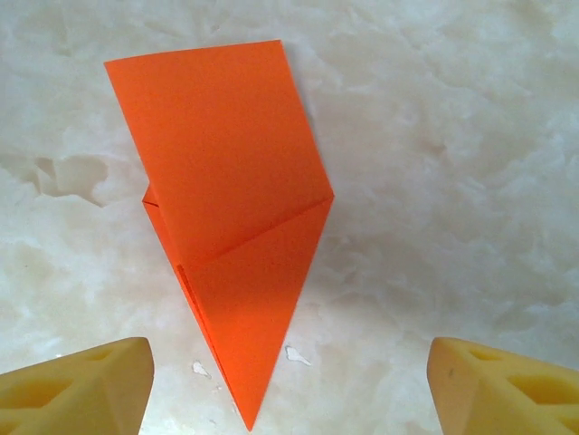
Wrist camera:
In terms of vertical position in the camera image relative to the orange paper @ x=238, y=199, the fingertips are further down.
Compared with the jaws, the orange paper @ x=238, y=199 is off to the left.
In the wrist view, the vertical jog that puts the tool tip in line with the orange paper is 0.2 cm up.
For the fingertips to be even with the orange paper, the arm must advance 10.2 cm.
